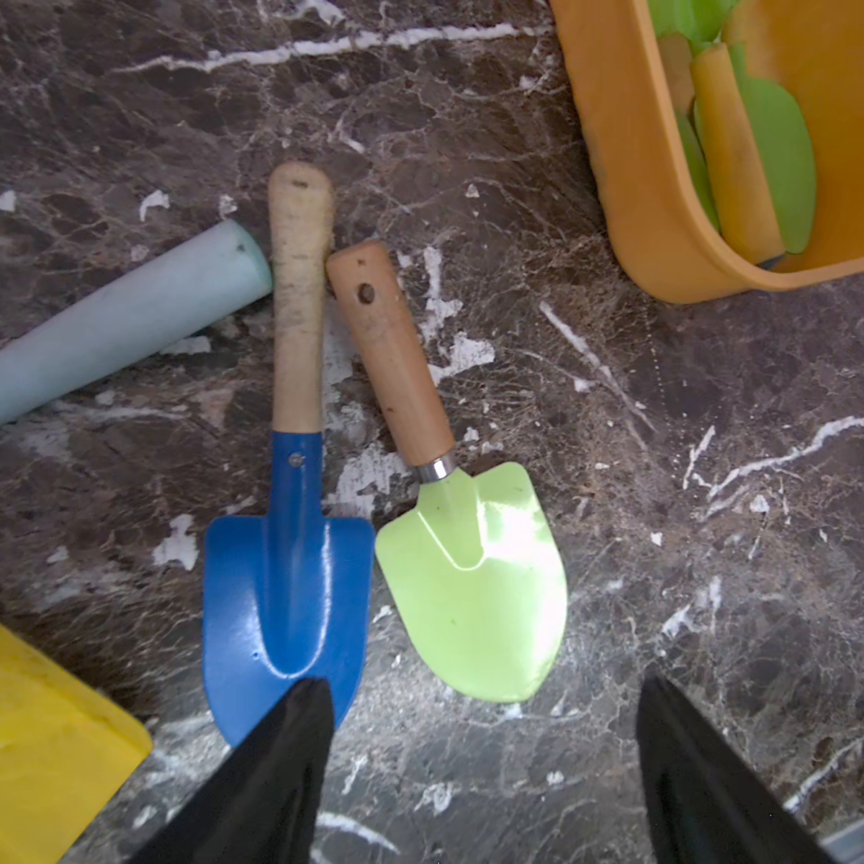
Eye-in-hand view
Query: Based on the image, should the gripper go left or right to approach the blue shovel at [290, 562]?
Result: left
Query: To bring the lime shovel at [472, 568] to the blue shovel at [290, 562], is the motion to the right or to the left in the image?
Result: left
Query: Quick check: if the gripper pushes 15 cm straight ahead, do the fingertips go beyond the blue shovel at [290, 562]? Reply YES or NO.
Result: YES
